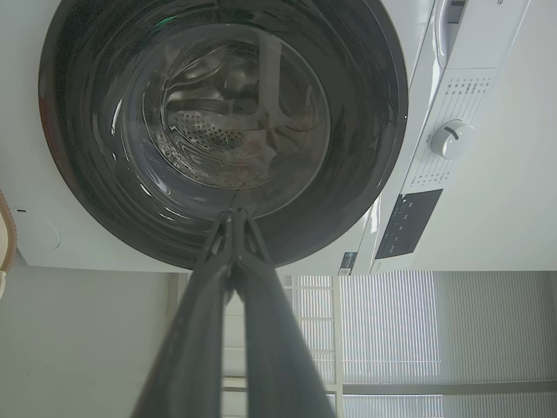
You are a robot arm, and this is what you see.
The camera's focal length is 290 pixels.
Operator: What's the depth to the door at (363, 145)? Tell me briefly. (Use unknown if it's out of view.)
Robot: 16.2 in.
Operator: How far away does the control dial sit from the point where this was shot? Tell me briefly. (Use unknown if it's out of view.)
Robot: Somewhere near 17.9 in.
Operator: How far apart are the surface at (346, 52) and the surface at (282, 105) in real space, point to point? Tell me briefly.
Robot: That's roughly 4.7 in.
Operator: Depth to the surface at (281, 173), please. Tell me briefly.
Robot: I'd say 19.3 in.
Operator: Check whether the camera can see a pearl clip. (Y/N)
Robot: N
